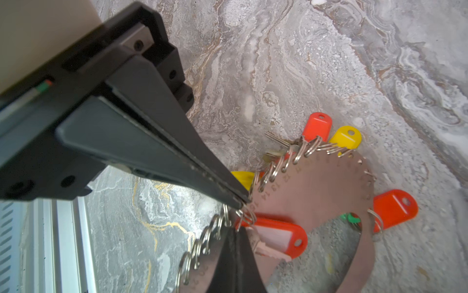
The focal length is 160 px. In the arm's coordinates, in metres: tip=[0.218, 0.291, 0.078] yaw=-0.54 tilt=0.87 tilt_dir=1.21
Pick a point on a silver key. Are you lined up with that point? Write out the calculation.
Silver key: pixel (259, 246)
Where the gripper would land if lowered vertically: (247, 227)
Offset right in the image ≈ 0.013 m
Offset up in the image ≈ -0.006 m
Image right, in the arm's axes = (cos(yaw), sin(yaw)) = (cos(-0.54), sin(-0.54)) = (0.858, -0.514)
Image up, in the arm's axes = (-sin(yaw), cos(yaw)) = (0.514, 0.858)
Move = offset right × image right + offset up × image up = 0.013 × (0.858, -0.514) + (-0.006) × (0.514, 0.858) = (0.008, -0.012) m
New position = tip + move = (0.218, 0.291) + (0.008, -0.012) = (0.226, 0.279) m
Distance to move = √(0.008² + (-0.012)²) = 0.014 m
Lined up (within 0.02 m)? 0.014 < 0.02, so yes
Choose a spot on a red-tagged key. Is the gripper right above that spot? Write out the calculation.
Red-tagged key: pixel (319, 122)
Where the gripper would land if lowered vertically: (247, 227)
Offset right in the image ≈ 0.074 m
Offset up in the image ≈ 0.088 m
Image right, in the arm's axes = (cos(yaw), sin(yaw)) = (cos(-0.54), sin(-0.54)) = (0.858, -0.514)
Image up, in the arm's axes = (-sin(yaw), cos(yaw)) = (0.514, 0.858)
Move = offset right × image right + offset up × image up = 0.074 × (0.858, -0.514) + 0.088 × (0.514, 0.858) = (0.109, 0.037) m
New position = tip + move = (0.218, 0.291) + (0.109, 0.037) = (0.327, 0.328) m
Distance to move = √(0.109² + 0.037²) = 0.115 m
Lined up (within 0.02 m)? 0.115 ≥ 0.02, so no
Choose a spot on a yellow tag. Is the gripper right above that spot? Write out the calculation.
Yellow tag: pixel (348, 137)
Where the gripper would land if lowered vertically: (247, 227)
Offset right in the image ≈ 0.098 m
Offset up in the image ≈ 0.072 m
Image right, in the arm's axes = (cos(yaw), sin(yaw)) = (cos(-0.54), sin(-0.54)) = (0.858, -0.514)
Image up, in the arm's axes = (-sin(yaw), cos(yaw)) = (0.514, 0.858)
Move = offset right × image right + offset up × image up = 0.098 × (0.858, -0.514) + 0.072 × (0.514, 0.858) = (0.121, 0.011) m
New position = tip + move = (0.218, 0.291) + (0.121, 0.011) = (0.339, 0.302) m
Distance to move = √(0.121² + 0.011²) = 0.121 m
Lined up (within 0.02 m)? 0.121 ≥ 0.02, so no
